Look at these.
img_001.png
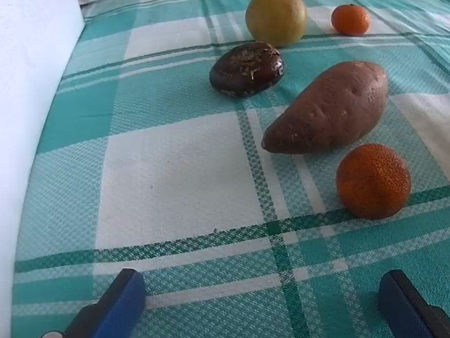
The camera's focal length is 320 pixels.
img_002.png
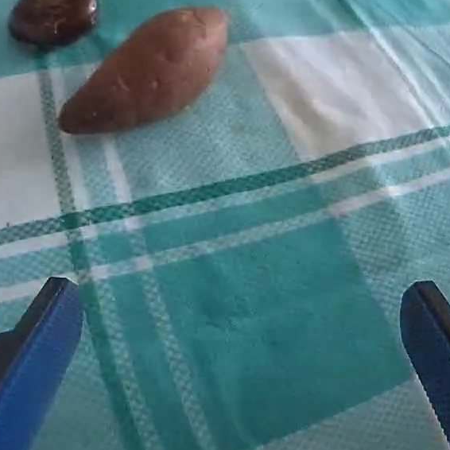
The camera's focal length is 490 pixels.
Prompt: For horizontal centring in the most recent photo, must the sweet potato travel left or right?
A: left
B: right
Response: B

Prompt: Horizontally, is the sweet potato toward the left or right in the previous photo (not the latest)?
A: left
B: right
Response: B

